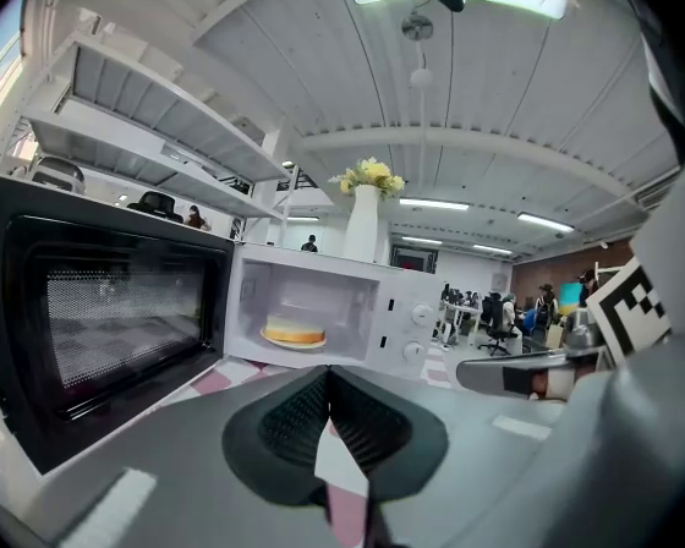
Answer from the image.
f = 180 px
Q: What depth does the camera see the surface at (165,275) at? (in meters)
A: 0.181
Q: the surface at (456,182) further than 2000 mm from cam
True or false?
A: true
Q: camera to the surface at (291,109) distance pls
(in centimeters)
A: 180.3
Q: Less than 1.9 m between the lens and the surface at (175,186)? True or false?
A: true
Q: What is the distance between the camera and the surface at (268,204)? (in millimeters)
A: 1924
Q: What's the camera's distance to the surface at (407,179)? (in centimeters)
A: 303.2
